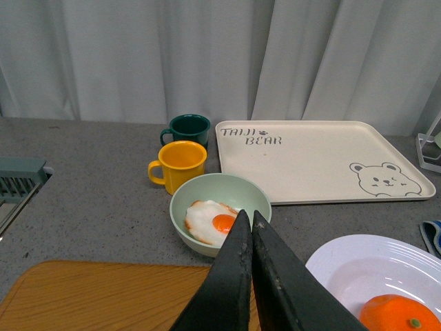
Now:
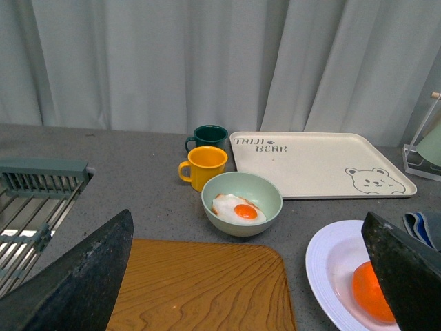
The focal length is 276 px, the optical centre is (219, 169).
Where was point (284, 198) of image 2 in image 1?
[275, 204]
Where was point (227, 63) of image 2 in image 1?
[210, 40]
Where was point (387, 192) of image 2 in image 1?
[400, 194]
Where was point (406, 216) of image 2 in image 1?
[424, 225]
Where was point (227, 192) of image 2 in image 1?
[206, 197]
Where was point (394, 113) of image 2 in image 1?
[408, 97]
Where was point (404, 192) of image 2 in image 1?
[420, 193]
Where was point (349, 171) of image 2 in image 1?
[354, 167]
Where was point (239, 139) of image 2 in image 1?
[227, 130]
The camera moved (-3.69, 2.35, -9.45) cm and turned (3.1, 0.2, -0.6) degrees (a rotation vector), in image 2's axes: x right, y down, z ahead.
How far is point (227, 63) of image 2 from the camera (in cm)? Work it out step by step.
Same point in image 1: (210, 40)
Lens distortion: small
Without the rotation = (210, 40) rotated by (-3.1, -0.2, 0.6) degrees = (210, 58)
Shift in x = 210 − 227 = -17 px
Pixels from centre = 210 − 219 = -9 px
Depth = (focal length × move right − pixels from centre × move ahead) ÷ shift = (276 × (-3.69) − (-9) × (-9.45)) ÷ (-17) = (-1018.44 − 85.05) ÷ (-17) = -1103.49 ÷ (-17) = 64.9 cm
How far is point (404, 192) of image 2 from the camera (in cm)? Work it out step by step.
Same point in image 1: (420, 193)
Lens distortion: small
Without the rotation = (420, 193) rotated by (-3.1, -0.2, 0.6) degrees = (419, 210)
Shift in y = 210 − 192 = 18 px
Pixels from centre = 210 − 169 = 41 px
Depth = (focal length × move down − pixels from centre × move ahead) ÷ shift = (276 × 2.35 − 41 × (-9.45)) ÷ 18 = (648.6 − (-387.45)) ÷ 18 = 1036.05 ÷ 18 = 57.6 cm
